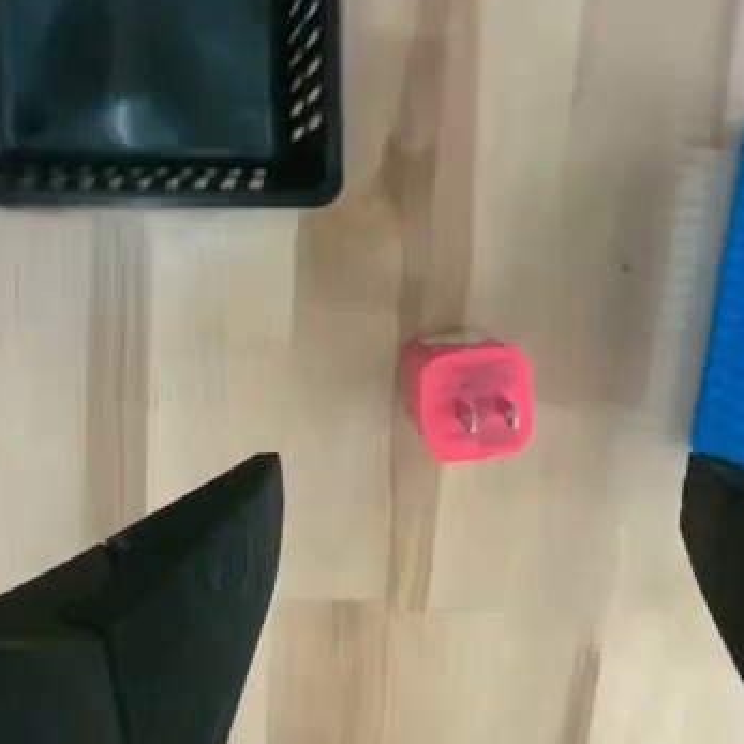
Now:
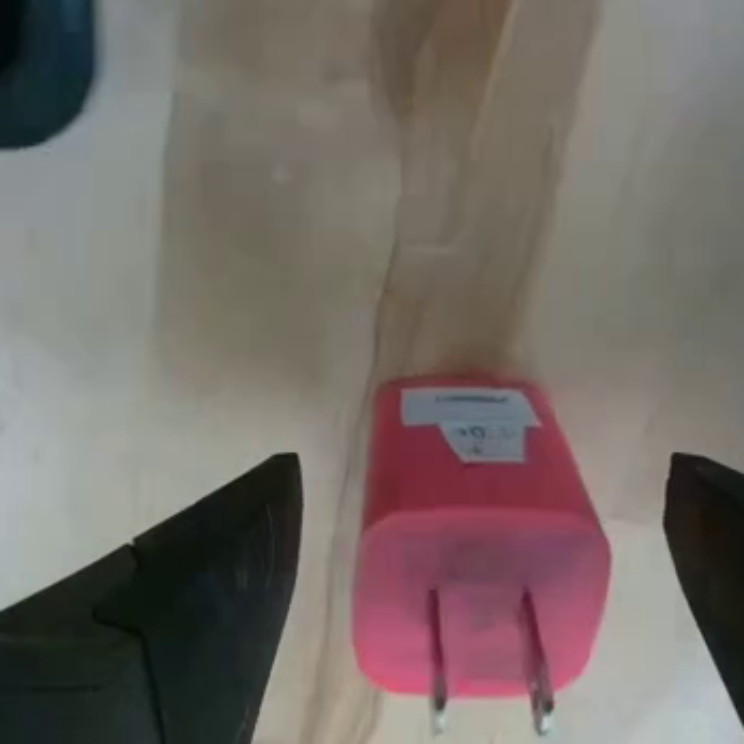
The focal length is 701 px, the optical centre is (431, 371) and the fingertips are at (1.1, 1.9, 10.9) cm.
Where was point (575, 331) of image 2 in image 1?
[495, 296]
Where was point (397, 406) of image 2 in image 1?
[422, 338]
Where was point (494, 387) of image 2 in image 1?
[461, 332]
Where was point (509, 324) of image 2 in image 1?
[464, 297]
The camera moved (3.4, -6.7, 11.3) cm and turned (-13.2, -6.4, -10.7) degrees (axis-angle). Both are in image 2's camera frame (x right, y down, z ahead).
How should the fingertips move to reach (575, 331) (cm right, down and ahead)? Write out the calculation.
Match in image 1: (495, 296)
Lens distortion: small
Corrected for the turn = (495, 296) rotated by (13.2, 6.4, 10.7) degrees = (610, 145)
Shift in y = 145 - 331 = -186 px
Pixels from centre = 145 - 371 = -226 px
Depth = (focal length * move down - pixels from centre * move ahead) / shift = (701 * (-6.7) - (-226) * 11.3) / (-186) = (-4696.7 - (-2553.8)) / (-186) = -2142.9 / (-186) = 11.5 cm
Right of the camera = (x - centre x) * depth / focal length = (575 - 431) * 11.5 / 701 = 2.4 cm
Down from the camera = (y - centre y) * depth / focal length = (331 - 371) * 11.5 / 701 = -0.7 cm
Offset = (right, down, depth) - fingertips = (2.4, -0.7, 11.5) - (1.1, 1.9, 10.9) = (1.3, -2.6, 0.6) cm
Would closing now pinch that exact spot? no
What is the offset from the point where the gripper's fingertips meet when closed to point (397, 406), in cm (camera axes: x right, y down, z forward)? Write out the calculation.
Match in image 1: (422, 338)
Lens distortion: small
Corrected for the turn = (422, 338) rotated by (13.2, 6.4, 10.7) degrees = (524, 178)
Shift in y = 178 - 406 = -228 px
Pixels from centre = 178 - 371 = -193 px
Depth = (focal length * move down - pixels from centre * move ahead) / shift = (701 * (-6.7) - (-193) * 11.3) / (-228) = (-4696.7 - (-2180.9)) / (-228) = -2515.8 / (-228) = 11.0 cm
Right of the camera = (x - centre x) * depth / focal length = (397 - 431) * 11.0 / 701 = -0.5 cm
Down from the camera = (y - centre y) * depth / focal length = (406 - 371) * 11.0 / 701 = 0.5 cm
Offset = (right, down, depth) - fingertips = (-0.5, 0.5, 11.0) - (1.1, 1.9, 10.9) = (-1.6, -1.4, 0.1) cm
Would closing now pinch that exact spot? maybe
